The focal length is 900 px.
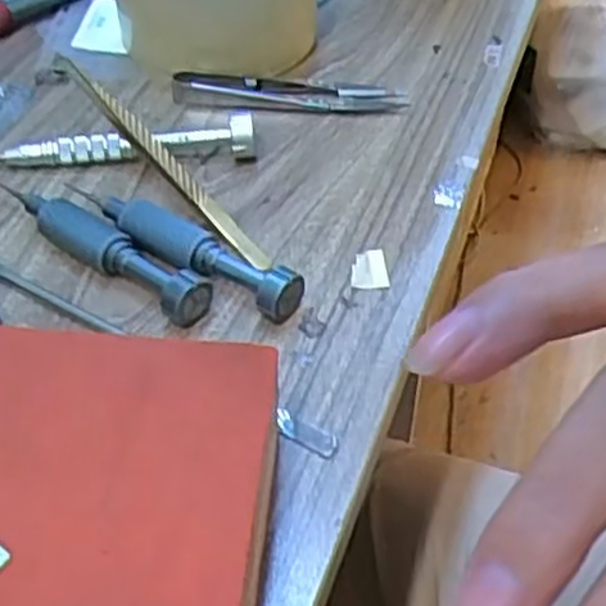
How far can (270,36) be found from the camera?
1.381 feet

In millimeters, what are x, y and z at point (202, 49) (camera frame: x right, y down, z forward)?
(-46, -117, 416)

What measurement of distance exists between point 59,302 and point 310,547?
127 mm

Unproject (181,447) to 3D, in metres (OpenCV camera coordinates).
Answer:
(-0.031, 0.037, 0.233)

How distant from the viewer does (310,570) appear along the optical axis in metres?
0.251

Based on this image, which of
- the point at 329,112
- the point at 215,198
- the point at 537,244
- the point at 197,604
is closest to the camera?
the point at 197,604

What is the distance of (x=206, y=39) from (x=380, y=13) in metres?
0.115

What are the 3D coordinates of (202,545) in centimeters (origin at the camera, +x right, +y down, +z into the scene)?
(-2.3, 5.6, 21.3)

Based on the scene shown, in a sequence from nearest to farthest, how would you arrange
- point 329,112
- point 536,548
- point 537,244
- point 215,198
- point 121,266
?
point 536,548 < point 121,266 < point 215,198 < point 329,112 < point 537,244

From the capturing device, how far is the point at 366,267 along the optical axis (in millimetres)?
333

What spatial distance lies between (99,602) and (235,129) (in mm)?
221

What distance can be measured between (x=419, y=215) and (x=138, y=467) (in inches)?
6.76

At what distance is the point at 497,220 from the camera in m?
1.528

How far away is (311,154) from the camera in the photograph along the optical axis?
38.0 centimetres

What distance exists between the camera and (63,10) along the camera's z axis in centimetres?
46.6

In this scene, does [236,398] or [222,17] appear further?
[222,17]

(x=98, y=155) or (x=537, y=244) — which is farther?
(x=537, y=244)

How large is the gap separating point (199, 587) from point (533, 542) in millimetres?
88

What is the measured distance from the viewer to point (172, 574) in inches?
8.20

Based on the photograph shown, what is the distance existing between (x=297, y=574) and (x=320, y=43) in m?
0.288

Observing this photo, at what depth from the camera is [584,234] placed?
1542 mm

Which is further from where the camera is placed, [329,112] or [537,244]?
[537,244]

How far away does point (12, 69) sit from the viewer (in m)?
0.425
